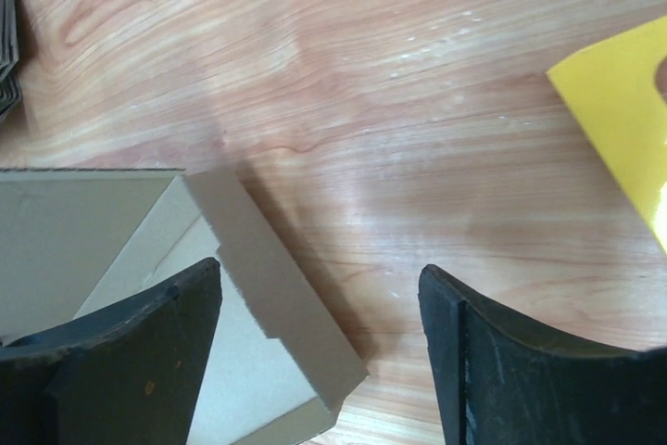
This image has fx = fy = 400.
From the hand's current position, the thin cardboard at (68, 240) is to the left.
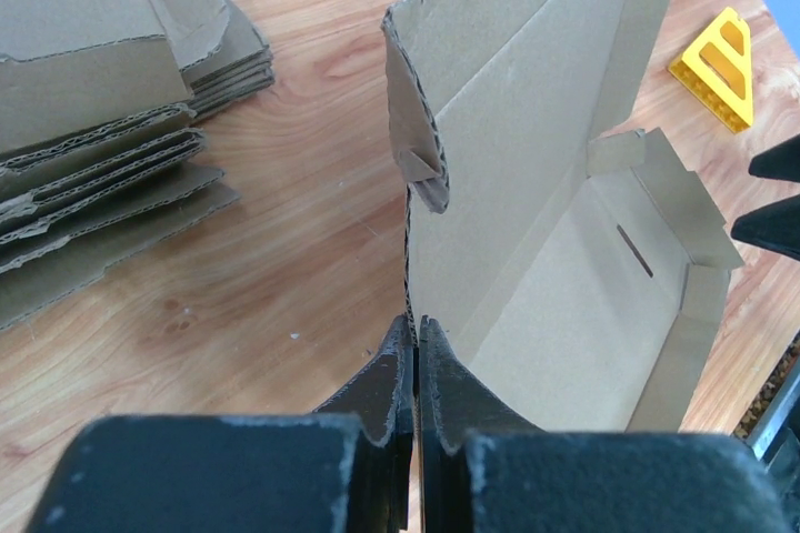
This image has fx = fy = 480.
From the hand's current position, the thin cardboard at (31, 285) is to the left.
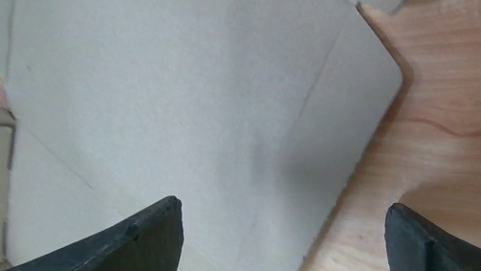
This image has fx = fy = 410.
From the hand's current position, the thin cardboard at (181, 45) is to the left.
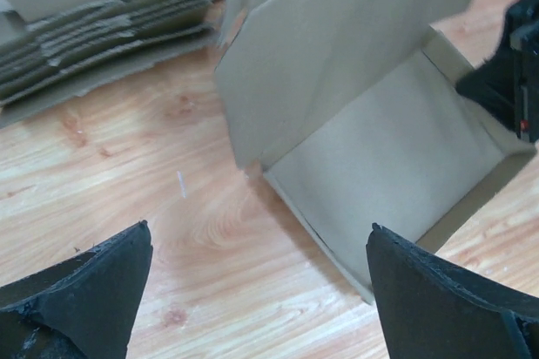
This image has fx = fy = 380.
From the hand's current position, the paper box at (377, 150) is to the right.
